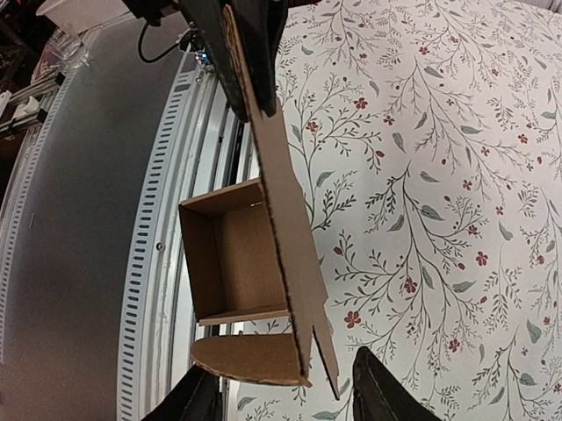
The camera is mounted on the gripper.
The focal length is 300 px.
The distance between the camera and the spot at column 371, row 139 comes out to 14.4 inches.
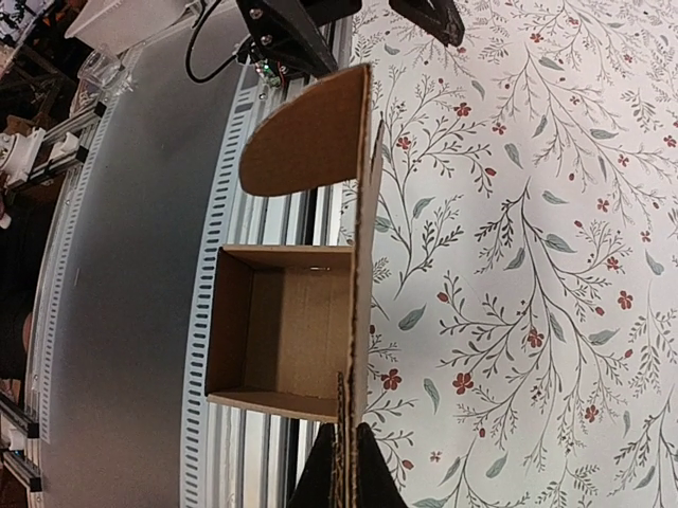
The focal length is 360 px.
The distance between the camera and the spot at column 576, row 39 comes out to 13.3 inches.
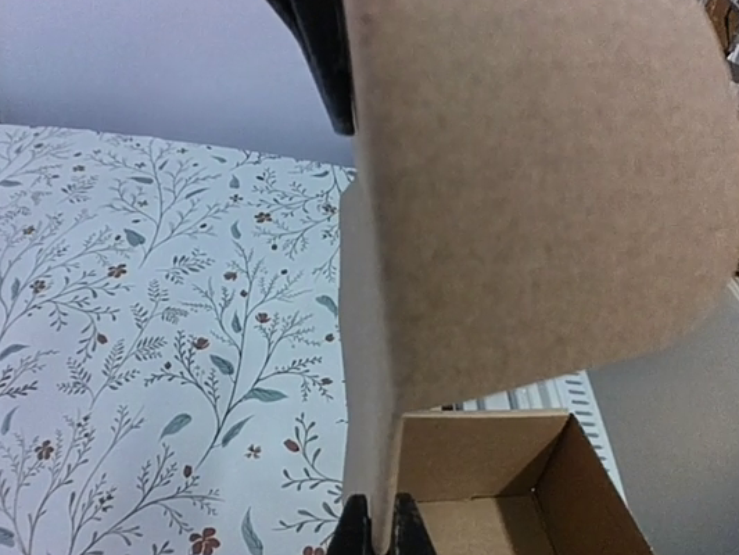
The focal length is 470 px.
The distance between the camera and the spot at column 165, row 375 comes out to 12.4 inches.
